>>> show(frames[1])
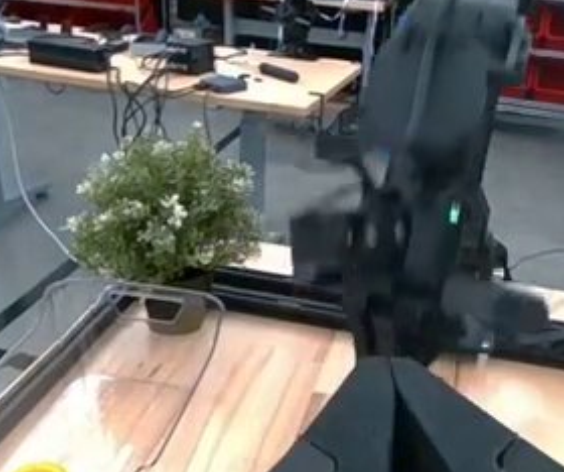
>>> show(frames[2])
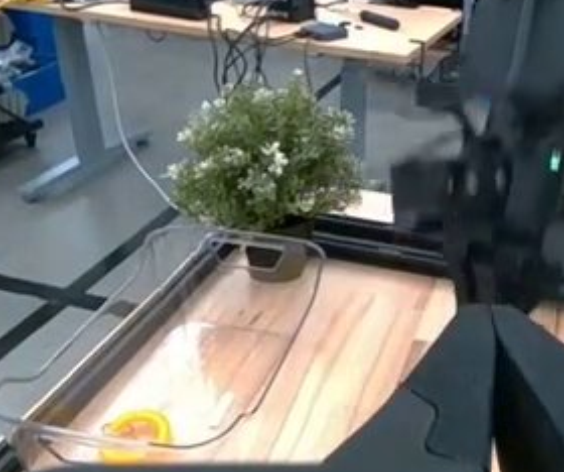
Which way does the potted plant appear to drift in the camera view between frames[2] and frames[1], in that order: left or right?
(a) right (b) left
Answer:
b
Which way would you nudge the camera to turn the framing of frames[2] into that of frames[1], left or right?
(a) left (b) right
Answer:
b
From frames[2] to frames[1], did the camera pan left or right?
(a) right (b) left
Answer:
a
